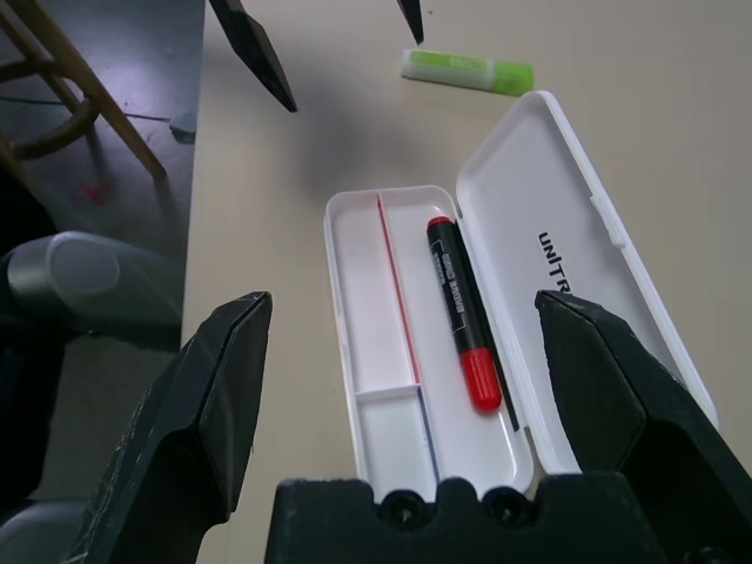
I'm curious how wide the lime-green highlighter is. About 2.6 cm
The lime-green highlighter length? About 10.7 cm
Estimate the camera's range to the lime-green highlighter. About 37.4 cm
